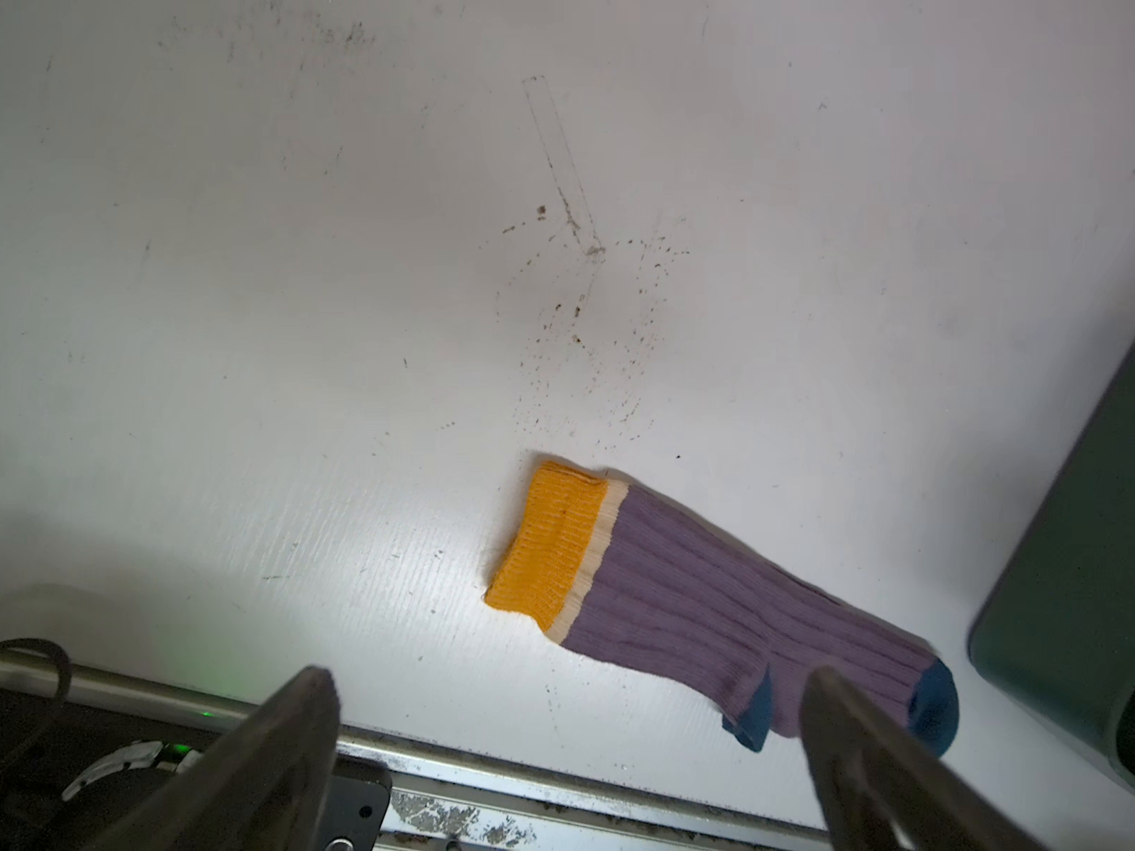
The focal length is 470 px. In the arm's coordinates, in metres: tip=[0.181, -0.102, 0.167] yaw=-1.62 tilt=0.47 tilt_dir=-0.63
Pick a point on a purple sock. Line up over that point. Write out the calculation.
Purple sock: pixel (723, 612)
Where the gripper would land: (483, 503)
Gap right in the image: about 0.137 m
Gap up in the image: about -0.067 m
Image right, in the arm's axes = (cos(yaw), sin(yaw)) = (cos(-1.62), sin(-1.62)) = (-0.049, -0.999)
Image up, in the arm's axes = (-sin(yaw), cos(yaw)) = (0.999, -0.049)
Move = gap right * image right + gap up * image up = 0.137 * (-0.049, -0.999) + (-0.067) * (0.999, -0.049) = (-0.074, -0.134) m
Target = tip + move = (0.181, -0.102) + (-0.074, -0.134) = (0.107, -0.236) m
Distance to move = sqrt((-0.074)^2 + (-0.134)^2) = 0.153 m
Already lined up (within 0.02 m)? 0.153 >= 0.02, so no
